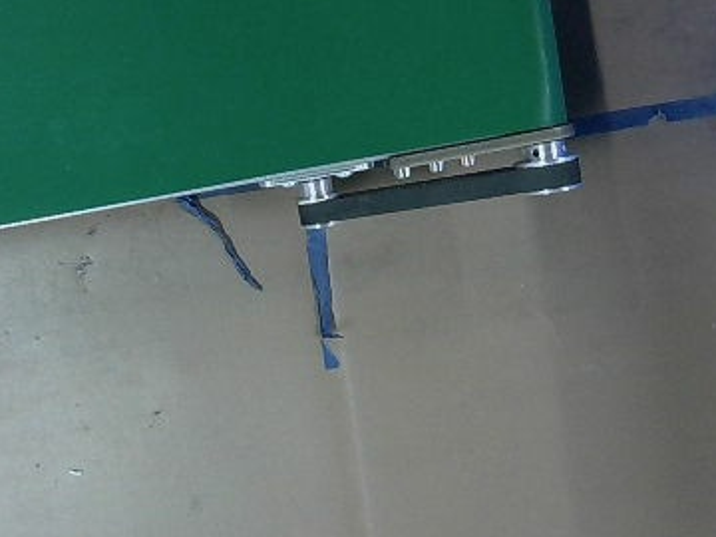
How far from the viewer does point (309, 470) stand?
0.482m

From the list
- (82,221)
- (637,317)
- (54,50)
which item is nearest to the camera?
(54,50)

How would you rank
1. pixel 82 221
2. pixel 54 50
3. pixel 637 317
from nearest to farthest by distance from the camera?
1. pixel 54 50
2. pixel 82 221
3. pixel 637 317

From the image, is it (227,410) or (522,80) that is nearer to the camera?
(522,80)

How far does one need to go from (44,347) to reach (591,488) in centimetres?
29.2

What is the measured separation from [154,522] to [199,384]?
77mm

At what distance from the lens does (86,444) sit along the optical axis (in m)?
0.470

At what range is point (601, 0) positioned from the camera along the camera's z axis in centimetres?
45.9

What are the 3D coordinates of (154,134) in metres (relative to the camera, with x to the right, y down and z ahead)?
(-0.085, -0.056, 0.381)

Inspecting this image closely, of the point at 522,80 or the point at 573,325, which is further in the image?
the point at 573,325

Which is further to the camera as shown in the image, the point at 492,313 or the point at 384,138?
the point at 492,313

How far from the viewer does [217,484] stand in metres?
0.479

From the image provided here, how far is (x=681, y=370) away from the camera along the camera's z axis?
491mm

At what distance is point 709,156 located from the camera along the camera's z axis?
475 millimetres

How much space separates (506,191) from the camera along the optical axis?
1.312 ft

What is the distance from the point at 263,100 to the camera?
0.384m

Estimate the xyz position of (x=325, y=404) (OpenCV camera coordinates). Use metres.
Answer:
(-0.017, 0.070, 0.478)

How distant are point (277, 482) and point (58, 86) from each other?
9.03 inches

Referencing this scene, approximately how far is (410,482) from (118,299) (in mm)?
178

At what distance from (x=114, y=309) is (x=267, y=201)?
9.5 cm

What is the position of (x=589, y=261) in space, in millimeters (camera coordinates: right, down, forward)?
(117, -4, 478)

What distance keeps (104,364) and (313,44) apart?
0.198 metres

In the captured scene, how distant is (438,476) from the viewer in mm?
488
